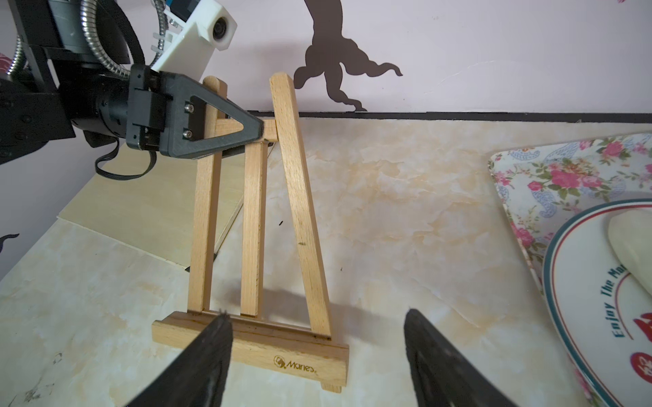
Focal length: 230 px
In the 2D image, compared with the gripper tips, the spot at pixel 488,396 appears lower.
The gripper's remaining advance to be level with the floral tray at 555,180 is 188 mm.
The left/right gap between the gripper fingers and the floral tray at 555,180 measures 279 mm right.
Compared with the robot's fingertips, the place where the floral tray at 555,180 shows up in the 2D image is higher.
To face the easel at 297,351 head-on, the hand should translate 18 mm left and 104 mm down.
